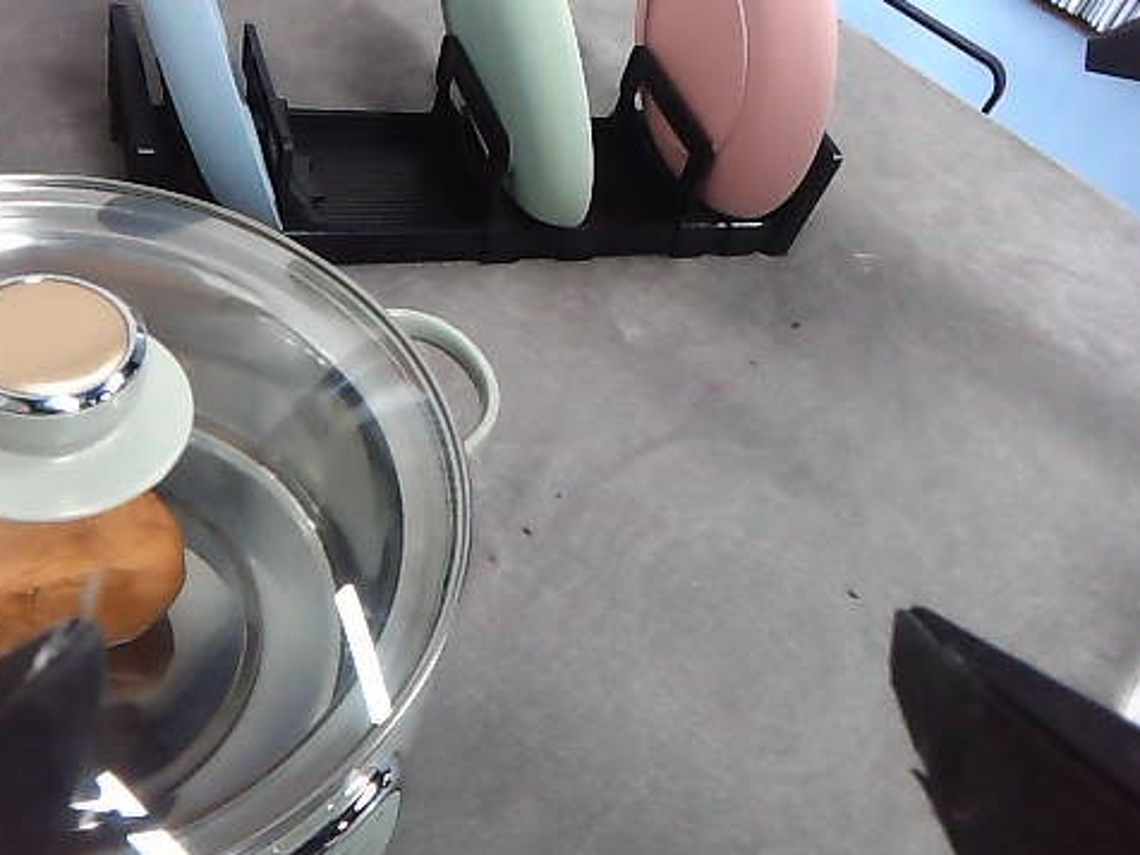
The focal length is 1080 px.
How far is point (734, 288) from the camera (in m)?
0.671
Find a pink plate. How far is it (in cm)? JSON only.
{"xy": [743, 37], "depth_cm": 57.4}
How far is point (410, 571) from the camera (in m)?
0.325
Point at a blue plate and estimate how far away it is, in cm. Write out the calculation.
Pixel: (183, 13)
Endpoints: (146, 35), (222, 13)
Size in the image = √((222 − 146)² + (35 − 13)²) = 79 px
Physical size ≈ 3.1 cm
Depth = focal length × physical size ÷ size in the image = 1080 × 3.1 ÷ 79 = 42.4 cm
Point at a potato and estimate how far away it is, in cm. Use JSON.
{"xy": [22, 583], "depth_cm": 32.7}
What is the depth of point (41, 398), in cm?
25.6
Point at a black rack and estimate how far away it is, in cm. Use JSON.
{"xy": [434, 204], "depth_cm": 63.8}
